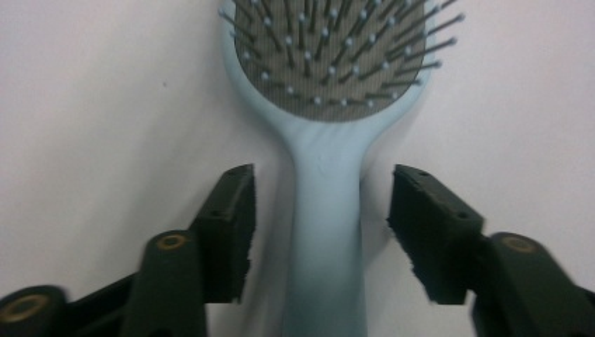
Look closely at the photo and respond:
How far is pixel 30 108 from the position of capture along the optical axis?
0.113 meters

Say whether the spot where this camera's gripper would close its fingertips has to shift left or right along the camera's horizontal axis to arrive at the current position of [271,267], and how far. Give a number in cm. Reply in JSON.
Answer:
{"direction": "left", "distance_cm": 1.9}

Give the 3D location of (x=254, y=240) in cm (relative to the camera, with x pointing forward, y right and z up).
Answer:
(11.2, -1.6, -2.6)

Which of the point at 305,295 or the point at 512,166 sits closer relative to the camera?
the point at 305,295

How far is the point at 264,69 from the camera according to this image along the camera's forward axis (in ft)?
0.282

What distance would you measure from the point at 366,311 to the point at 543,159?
9.0 cm

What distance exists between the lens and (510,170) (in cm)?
11.7

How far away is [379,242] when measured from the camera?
4.42 inches

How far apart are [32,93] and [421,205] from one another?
0.464 ft

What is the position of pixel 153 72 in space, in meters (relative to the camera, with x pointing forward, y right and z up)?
(0.116, -0.055, 0.037)

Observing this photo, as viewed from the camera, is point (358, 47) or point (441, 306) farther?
point (441, 306)

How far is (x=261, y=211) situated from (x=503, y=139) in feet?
0.319

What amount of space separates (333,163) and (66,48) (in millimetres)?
113

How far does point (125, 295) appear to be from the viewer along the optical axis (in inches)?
2.40

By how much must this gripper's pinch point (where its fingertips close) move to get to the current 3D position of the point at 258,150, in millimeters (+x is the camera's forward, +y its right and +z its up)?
(1, -24, 14)

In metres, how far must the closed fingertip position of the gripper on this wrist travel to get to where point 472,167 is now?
0.058

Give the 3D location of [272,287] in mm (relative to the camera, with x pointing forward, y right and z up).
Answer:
(110, -9, -43)

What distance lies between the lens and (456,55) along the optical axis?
0.120 meters

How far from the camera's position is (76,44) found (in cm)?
11.6

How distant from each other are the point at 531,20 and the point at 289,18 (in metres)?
0.107

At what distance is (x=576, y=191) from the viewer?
117 millimetres

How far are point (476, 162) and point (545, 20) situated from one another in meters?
0.066

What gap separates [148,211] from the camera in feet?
0.364

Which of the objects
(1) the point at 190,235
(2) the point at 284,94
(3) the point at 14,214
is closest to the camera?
(1) the point at 190,235

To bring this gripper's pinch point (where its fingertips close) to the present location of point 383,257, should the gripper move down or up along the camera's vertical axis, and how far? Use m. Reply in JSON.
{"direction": "down", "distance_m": 0.025}

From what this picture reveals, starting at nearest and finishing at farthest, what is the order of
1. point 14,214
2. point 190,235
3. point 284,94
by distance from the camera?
point 190,235 < point 284,94 < point 14,214
